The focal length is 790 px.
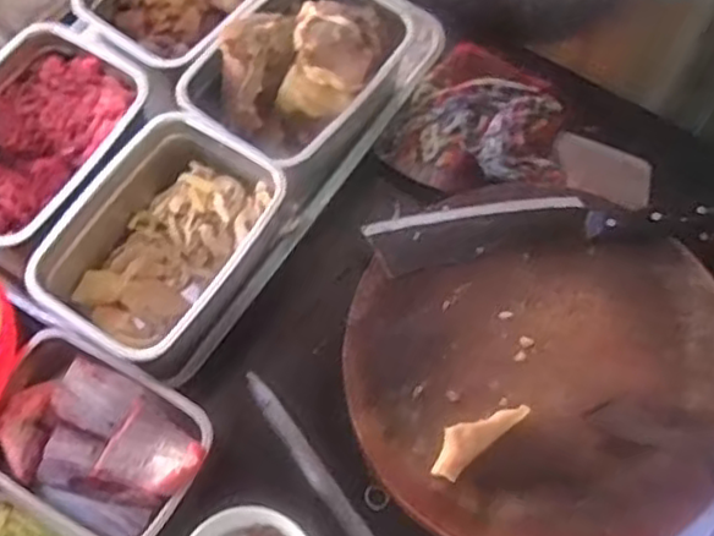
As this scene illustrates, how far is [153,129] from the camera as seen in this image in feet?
2.256

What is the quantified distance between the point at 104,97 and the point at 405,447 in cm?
41.4

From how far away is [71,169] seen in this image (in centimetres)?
71.5

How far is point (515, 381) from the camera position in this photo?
26.21 inches

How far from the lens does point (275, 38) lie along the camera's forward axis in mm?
726

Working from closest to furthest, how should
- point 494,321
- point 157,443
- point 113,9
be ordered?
point 157,443 → point 494,321 → point 113,9

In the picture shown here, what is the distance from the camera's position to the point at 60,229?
0.672 m

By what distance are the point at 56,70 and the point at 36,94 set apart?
31mm

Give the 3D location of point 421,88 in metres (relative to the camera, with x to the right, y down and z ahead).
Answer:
(0.063, -0.175, 0.786)

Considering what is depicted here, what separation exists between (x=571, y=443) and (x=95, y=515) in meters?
0.388

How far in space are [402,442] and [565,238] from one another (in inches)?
9.29

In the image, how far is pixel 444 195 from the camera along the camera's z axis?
29.73 inches

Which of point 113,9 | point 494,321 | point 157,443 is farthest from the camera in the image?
point 113,9

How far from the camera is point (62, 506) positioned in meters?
0.607

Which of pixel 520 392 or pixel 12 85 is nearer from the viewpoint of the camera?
pixel 520 392

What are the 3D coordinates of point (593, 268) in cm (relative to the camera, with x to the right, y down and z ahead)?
(20.8, 0.1, 70.1)

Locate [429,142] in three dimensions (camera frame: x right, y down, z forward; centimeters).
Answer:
(6.8, -11.8, 75.3)

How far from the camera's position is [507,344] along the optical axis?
67.8cm

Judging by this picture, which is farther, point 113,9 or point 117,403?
point 113,9

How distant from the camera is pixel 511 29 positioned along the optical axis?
844mm

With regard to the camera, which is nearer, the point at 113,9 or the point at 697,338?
the point at 697,338

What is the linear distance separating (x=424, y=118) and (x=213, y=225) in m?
0.226

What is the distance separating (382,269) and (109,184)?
0.830 ft
